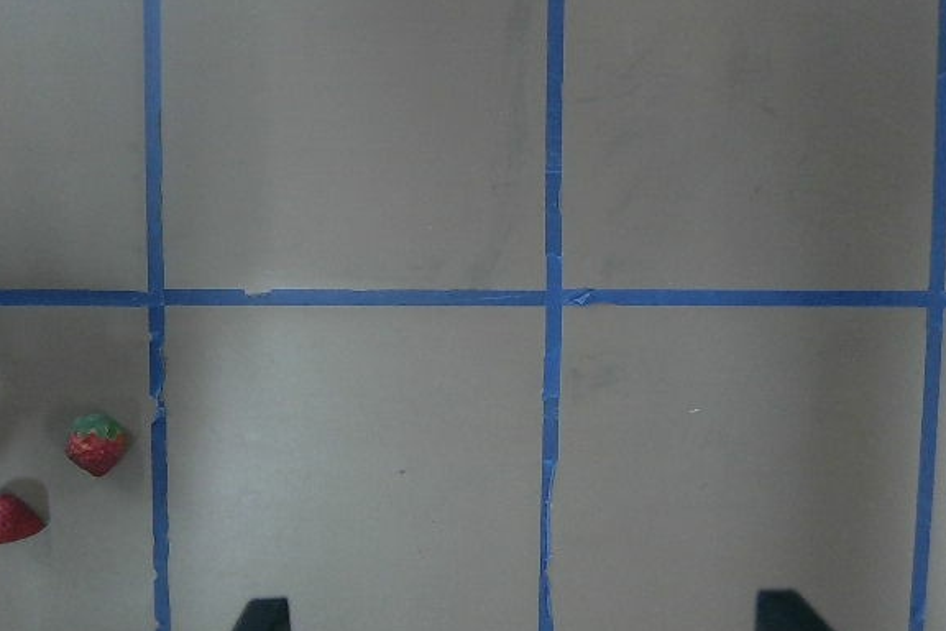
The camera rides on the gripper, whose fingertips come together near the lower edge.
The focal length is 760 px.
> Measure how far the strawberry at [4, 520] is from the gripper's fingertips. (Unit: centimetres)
40.6
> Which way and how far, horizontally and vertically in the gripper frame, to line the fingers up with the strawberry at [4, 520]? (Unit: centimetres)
28.4 to the left; 7.9 down
